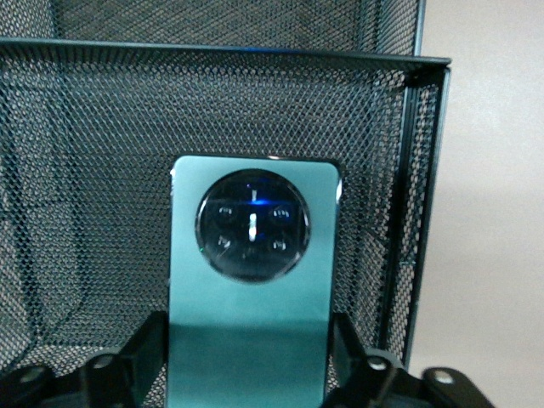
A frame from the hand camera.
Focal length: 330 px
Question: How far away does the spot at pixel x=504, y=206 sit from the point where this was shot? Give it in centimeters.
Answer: 29.1 cm

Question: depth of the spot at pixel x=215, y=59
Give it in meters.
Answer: 0.128 m

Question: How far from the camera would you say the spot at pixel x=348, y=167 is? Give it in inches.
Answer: 10.9 in

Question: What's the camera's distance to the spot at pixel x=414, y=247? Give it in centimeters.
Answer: 15.1 cm

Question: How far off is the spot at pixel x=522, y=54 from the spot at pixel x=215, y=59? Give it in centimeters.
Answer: 26.9 cm

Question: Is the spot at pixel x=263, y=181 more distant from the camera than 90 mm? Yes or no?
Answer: Yes

